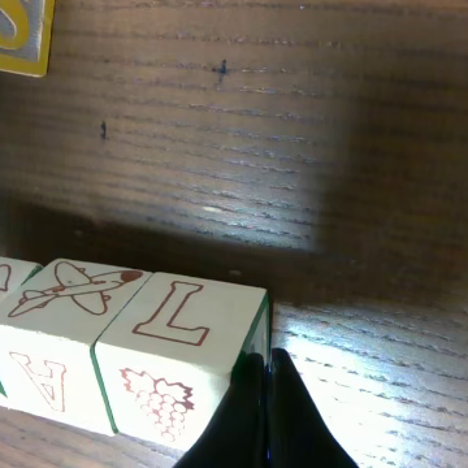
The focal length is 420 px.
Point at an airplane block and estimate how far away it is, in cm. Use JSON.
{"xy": [40, 330], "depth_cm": 9.0}
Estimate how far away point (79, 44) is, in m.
0.11
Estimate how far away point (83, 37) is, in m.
0.11
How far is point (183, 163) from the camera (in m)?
0.11
